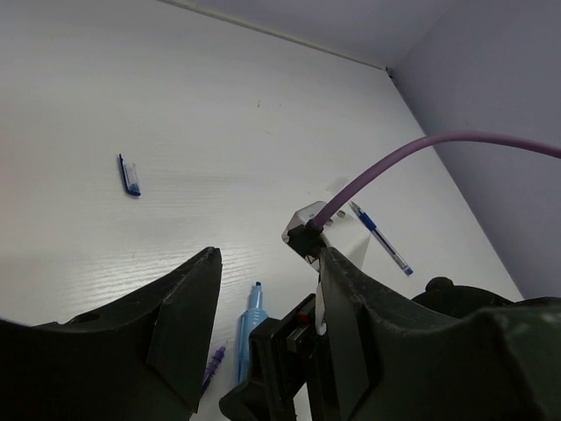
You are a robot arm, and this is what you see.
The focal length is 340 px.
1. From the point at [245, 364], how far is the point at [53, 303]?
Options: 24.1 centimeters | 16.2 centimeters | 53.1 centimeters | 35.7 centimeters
16.2 centimeters
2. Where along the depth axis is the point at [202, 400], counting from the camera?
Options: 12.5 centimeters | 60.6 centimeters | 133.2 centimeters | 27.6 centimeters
27.6 centimeters
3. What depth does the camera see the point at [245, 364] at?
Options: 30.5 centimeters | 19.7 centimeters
30.5 centimeters
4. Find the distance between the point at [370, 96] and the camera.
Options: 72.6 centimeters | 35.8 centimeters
72.6 centimeters
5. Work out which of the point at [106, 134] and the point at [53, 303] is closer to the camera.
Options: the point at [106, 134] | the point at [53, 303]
the point at [53, 303]
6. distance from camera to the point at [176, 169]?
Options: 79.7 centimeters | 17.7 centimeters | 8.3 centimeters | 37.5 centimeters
37.5 centimeters
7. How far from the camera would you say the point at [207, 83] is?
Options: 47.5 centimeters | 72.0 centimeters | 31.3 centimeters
47.5 centimeters
